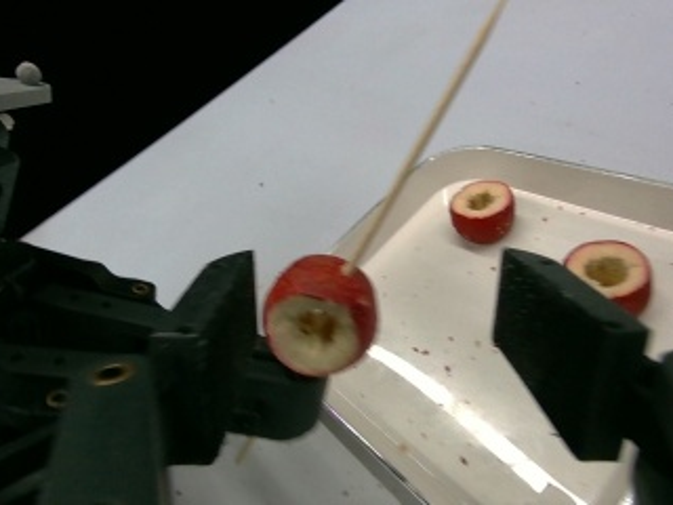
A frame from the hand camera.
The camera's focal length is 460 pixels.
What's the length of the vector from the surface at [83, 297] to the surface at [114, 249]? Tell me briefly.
It comes to 24.7 cm.
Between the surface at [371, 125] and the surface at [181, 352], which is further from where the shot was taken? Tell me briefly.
Looks like the surface at [371, 125].
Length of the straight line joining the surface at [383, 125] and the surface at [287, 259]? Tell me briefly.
I'd say 13.0 cm.
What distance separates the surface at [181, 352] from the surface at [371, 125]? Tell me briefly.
Looks like 30.1 cm.
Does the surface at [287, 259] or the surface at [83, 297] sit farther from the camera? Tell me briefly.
I'd go with the surface at [287, 259].
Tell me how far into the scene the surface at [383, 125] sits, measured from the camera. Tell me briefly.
Its depth is about 32.9 cm.
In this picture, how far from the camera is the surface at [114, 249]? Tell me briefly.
Somewhere near 36.0 cm.
